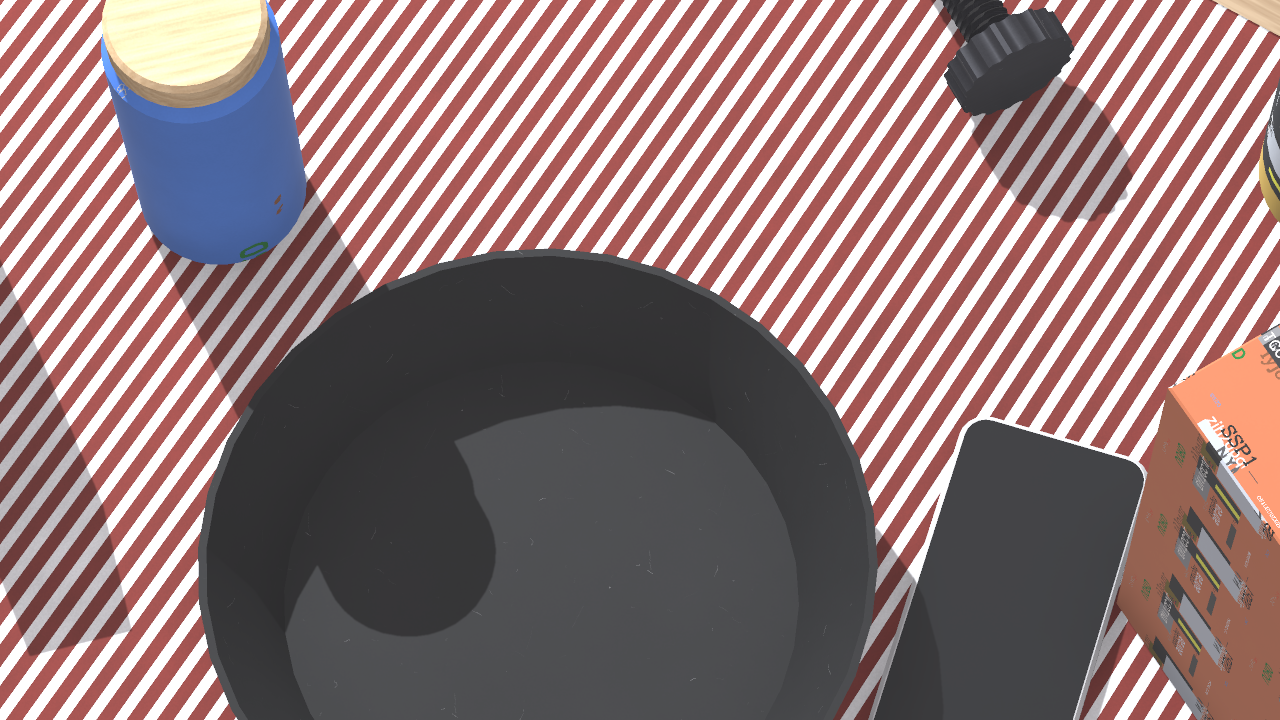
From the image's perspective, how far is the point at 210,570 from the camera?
160.0 cm

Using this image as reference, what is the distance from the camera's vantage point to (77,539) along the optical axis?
165.2 cm

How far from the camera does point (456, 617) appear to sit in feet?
5.360

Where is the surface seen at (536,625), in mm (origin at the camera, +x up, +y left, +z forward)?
(-96, 37, 1632)

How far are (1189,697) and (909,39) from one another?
284 millimetres

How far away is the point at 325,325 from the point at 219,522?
8.3 centimetres

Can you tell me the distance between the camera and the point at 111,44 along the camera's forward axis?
61.82 inches

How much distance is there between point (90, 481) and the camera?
1.661 m

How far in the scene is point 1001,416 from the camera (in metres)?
1.666

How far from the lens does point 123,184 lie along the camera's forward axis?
170.9 centimetres

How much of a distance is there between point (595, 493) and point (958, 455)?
0.133 meters

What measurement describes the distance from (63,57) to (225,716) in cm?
27.5

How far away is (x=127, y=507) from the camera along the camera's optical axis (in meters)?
1.657

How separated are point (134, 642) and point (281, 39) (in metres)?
0.248

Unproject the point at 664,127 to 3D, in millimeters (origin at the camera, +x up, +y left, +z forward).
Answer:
(88, -9, 1715)

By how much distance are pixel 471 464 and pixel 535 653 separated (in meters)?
0.077

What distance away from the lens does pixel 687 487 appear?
165.2 centimetres

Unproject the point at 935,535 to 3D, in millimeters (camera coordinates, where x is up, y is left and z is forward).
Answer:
(-63, -107, 1639)
